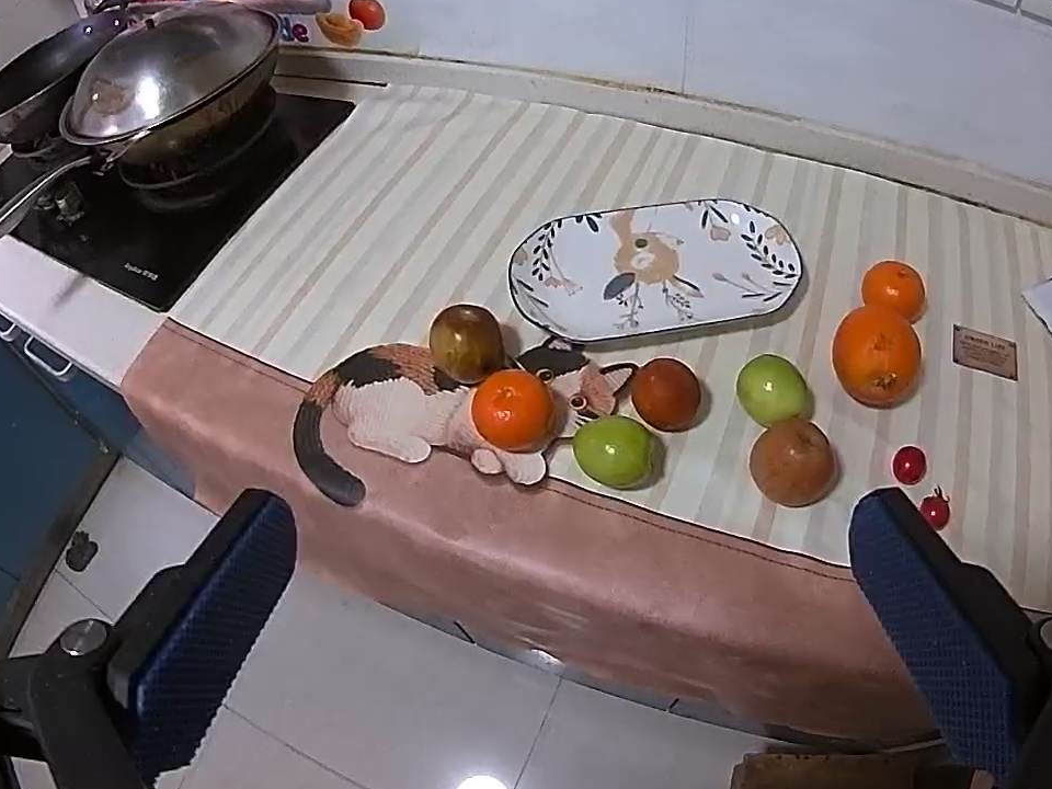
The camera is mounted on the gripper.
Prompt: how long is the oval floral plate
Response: 278 mm

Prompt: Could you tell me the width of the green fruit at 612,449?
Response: 59 mm

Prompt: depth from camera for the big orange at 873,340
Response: 503 mm

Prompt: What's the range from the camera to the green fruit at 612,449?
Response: 482 mm

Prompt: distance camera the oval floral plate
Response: 641 mm

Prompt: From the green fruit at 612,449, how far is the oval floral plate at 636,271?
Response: 211 mm

